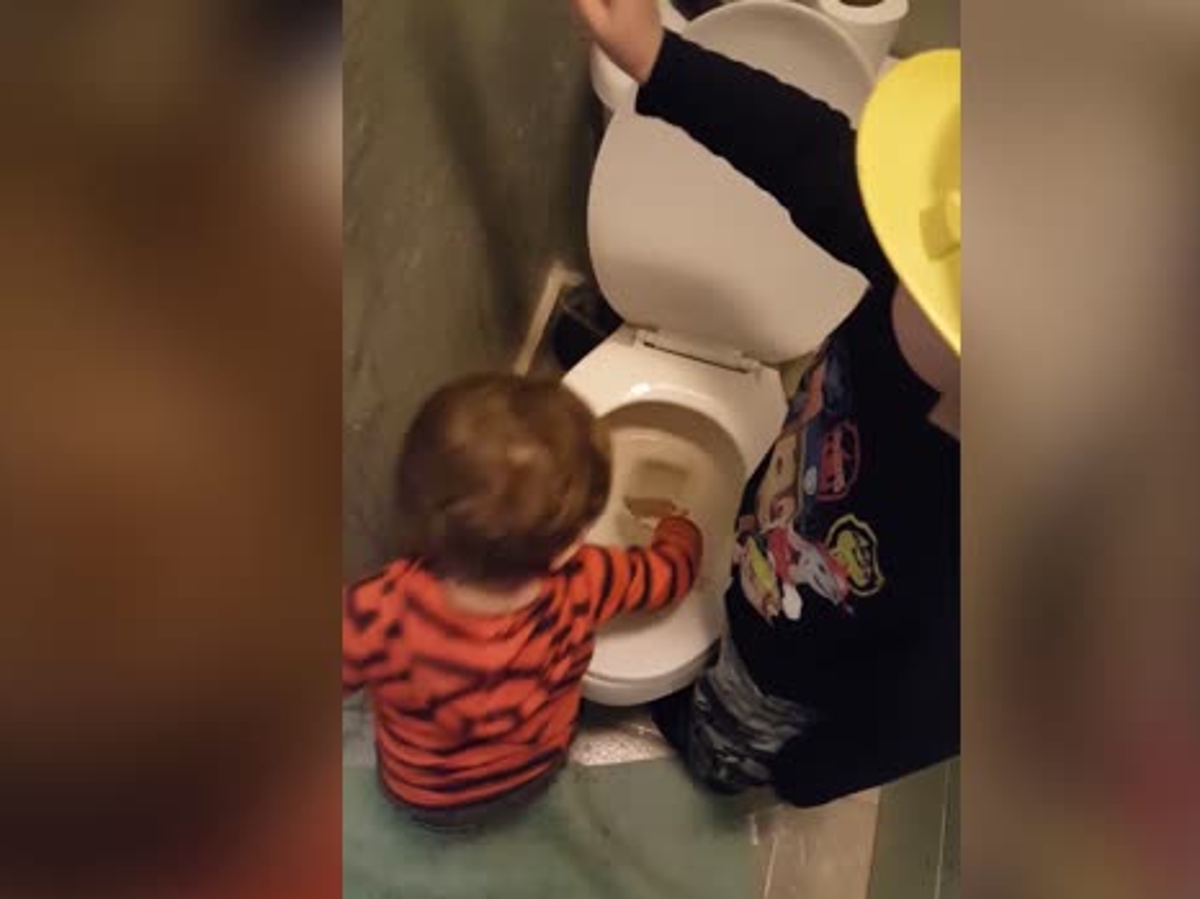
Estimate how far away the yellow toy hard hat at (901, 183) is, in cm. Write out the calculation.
Opposite edges: (951, 47), (949, 349)
Actual span ≈ 16.6 cm
Span in pixels = sqrt((951 - 949)^2 + (349 - 47)^2) = 302 px
Focal length ≈ 1020 px
Distance = focal length * actual span / span in pixels = 1020 * 16.6 / 302 = 56.1 cm
